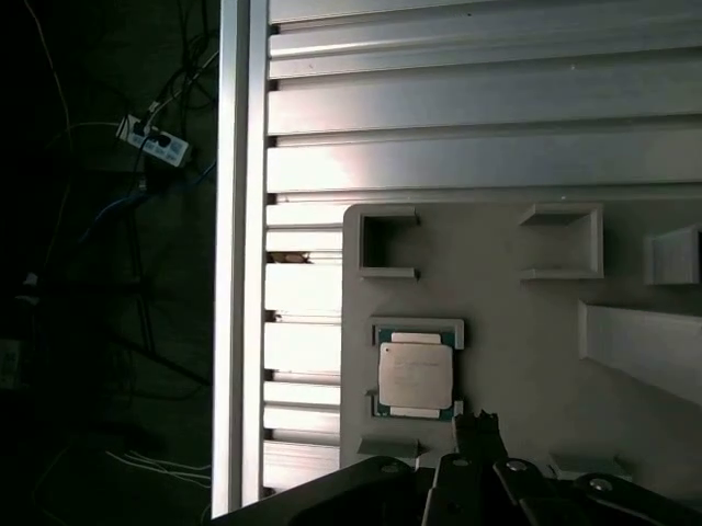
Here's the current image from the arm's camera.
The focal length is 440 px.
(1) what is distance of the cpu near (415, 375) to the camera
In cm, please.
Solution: The depth is 24.8cm.
